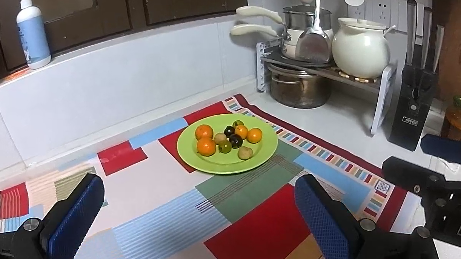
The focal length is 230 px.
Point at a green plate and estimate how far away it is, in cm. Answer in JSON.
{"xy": [219, 163], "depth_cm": 46.0}
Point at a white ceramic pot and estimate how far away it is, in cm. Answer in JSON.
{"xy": [360, 45], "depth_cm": 40.6}
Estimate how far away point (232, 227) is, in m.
0.324
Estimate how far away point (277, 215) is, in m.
0.331
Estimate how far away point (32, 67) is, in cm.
40.2
